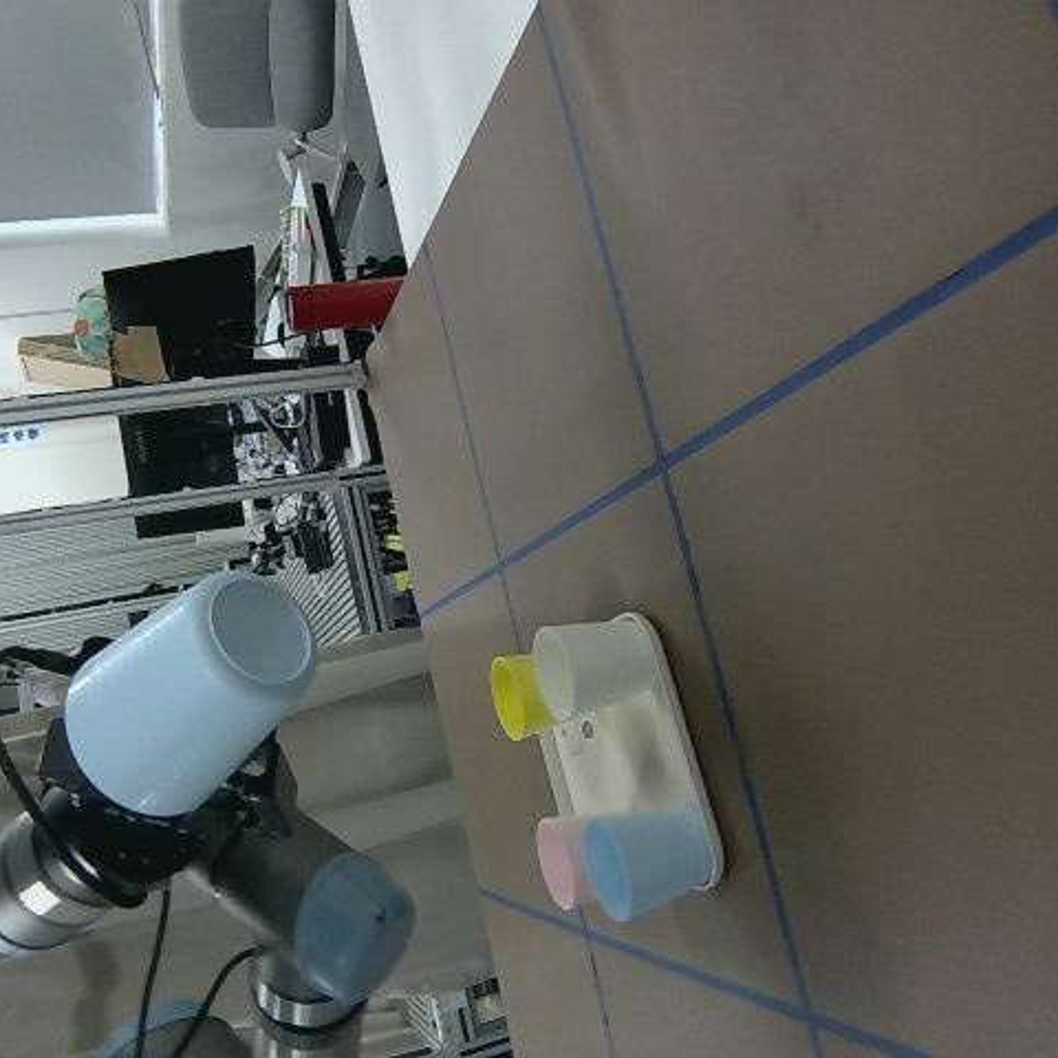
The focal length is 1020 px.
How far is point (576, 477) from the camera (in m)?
0.911
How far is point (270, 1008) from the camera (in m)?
0.630
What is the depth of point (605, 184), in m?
0.777
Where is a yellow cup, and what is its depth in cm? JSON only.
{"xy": [516, 695], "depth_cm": 91.8}
